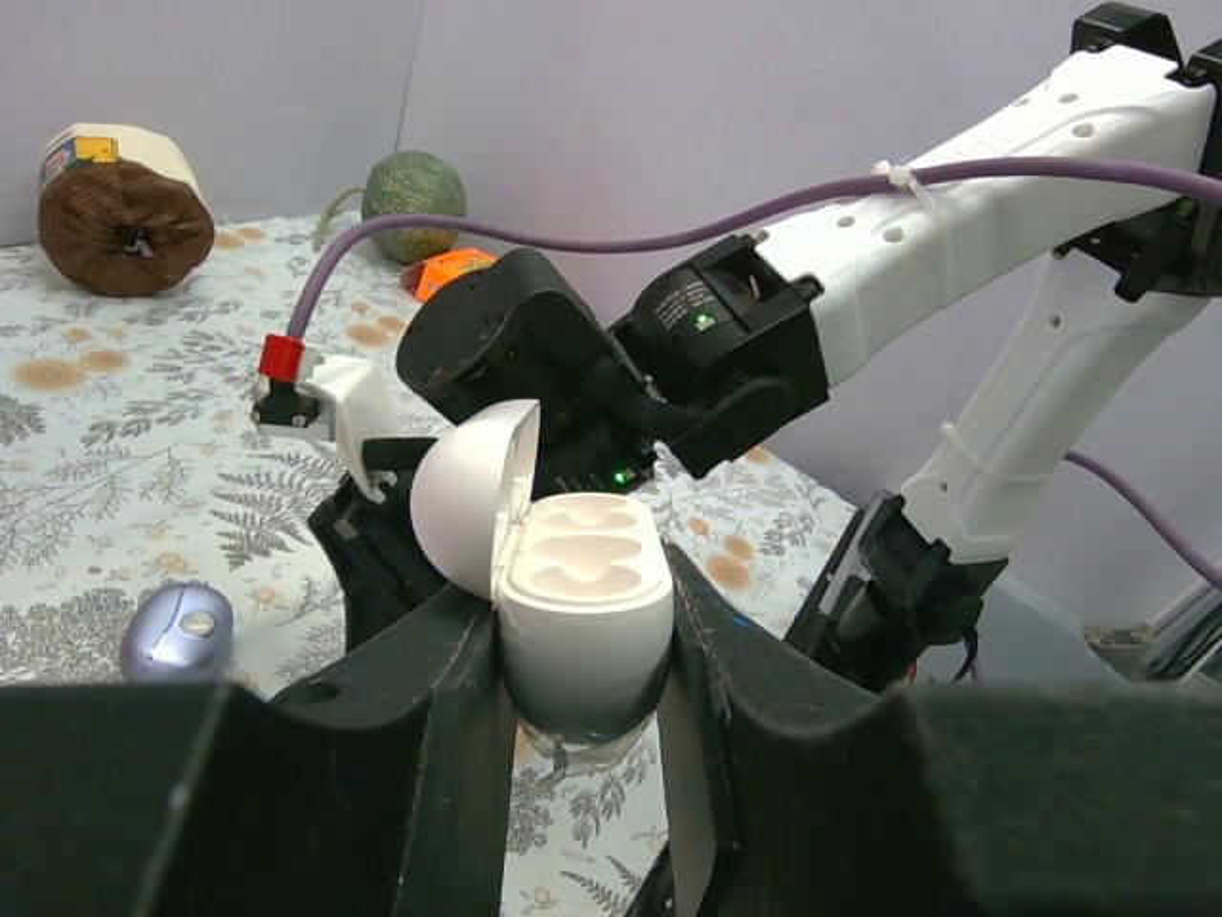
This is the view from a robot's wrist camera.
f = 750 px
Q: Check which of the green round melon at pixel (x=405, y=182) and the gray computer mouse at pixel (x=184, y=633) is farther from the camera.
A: The green round melon.
